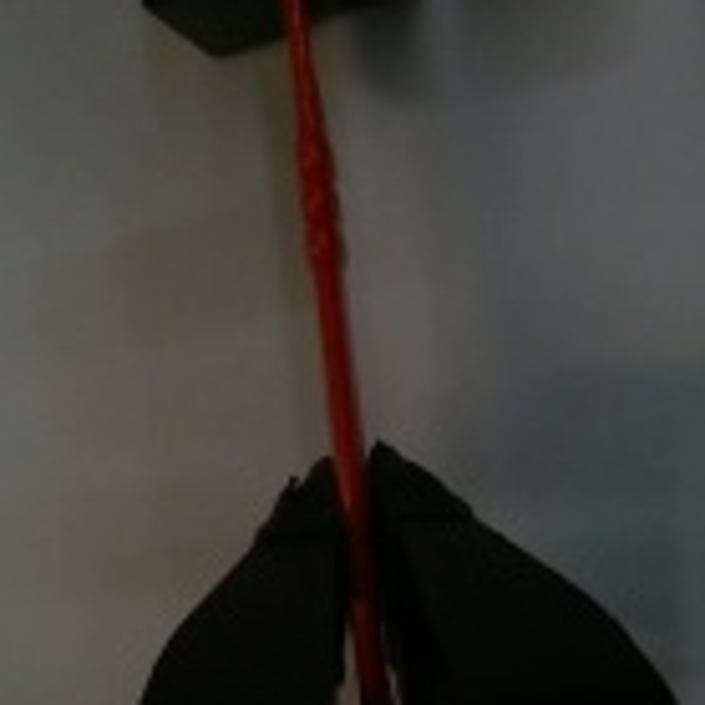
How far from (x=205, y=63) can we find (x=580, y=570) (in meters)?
0.108

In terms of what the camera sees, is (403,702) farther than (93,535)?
No

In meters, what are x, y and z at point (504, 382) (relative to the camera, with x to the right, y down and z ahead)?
(0.030, 0.005, 0.158)

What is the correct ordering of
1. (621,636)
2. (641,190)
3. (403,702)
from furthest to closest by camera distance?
1. (641,190)
2. (403,702)
3. (621,636)

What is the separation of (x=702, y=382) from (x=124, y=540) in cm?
12.3

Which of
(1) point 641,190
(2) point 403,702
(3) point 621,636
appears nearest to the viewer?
(3) point 621,636

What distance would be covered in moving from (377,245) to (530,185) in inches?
1.20

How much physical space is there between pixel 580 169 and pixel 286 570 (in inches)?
3.40

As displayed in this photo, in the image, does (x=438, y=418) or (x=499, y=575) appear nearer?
(x=499, y=575)

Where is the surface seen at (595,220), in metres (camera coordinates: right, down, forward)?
(0.046, -0.018, 0.152)

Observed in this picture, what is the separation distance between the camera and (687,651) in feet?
0.507

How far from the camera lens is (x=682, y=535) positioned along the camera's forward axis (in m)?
0.153

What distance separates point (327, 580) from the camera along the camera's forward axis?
9.8 cm

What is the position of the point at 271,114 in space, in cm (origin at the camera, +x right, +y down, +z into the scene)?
(-1.7, -3.6, 16.3)

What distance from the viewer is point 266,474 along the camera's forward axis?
0.169 metres

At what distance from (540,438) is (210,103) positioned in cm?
8.4

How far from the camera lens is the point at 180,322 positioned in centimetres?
17.0

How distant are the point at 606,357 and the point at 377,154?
0.053 metres

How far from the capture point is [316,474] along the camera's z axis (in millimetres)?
131

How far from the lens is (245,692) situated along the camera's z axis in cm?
7.7

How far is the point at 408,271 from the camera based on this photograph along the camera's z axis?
16.0cm

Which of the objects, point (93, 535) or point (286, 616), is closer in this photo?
point (286, 616)

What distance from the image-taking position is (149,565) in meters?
0.176
